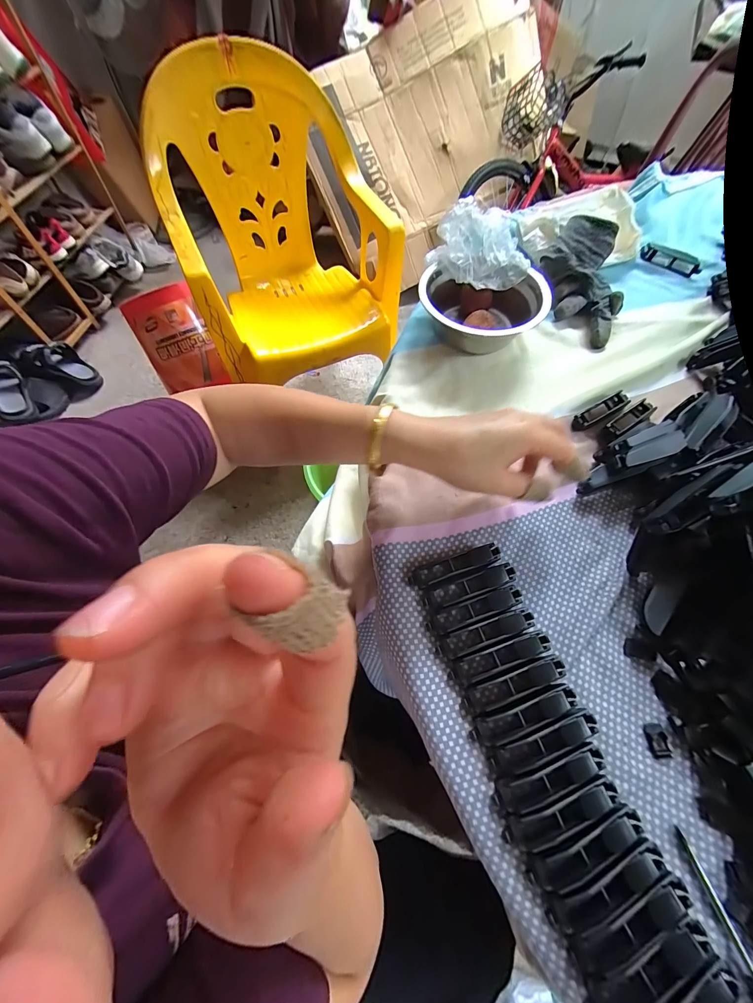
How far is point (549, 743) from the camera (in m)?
0.23
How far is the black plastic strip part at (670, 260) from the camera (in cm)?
45.7
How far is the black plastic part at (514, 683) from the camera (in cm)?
24.7
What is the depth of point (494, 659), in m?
0.24
